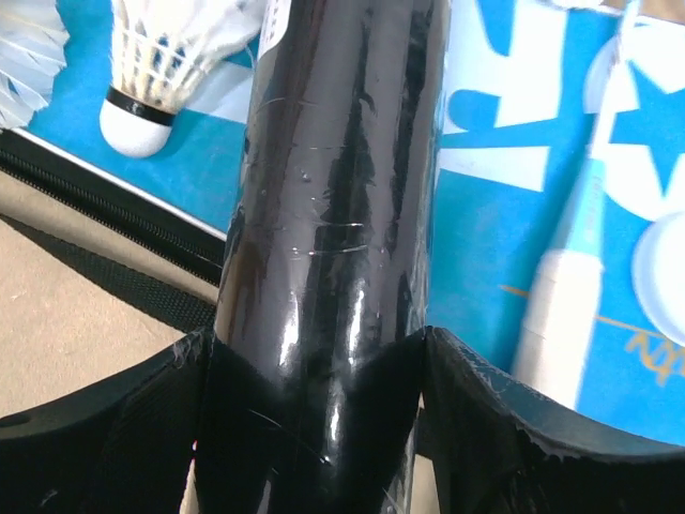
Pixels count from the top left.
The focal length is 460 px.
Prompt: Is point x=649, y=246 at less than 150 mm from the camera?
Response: no

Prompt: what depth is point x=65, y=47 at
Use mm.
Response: about 195 mm

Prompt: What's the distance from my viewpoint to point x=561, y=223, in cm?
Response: about 20.2 cm

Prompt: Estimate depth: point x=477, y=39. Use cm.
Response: about 21.8 cm

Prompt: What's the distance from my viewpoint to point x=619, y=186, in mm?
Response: about 216 mm

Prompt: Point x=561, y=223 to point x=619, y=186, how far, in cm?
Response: about 4.2 cm

